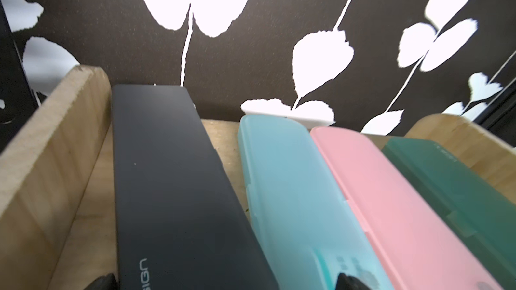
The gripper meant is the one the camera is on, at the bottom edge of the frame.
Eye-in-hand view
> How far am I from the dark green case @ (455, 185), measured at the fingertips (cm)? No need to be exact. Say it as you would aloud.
Twenty-three centimetres
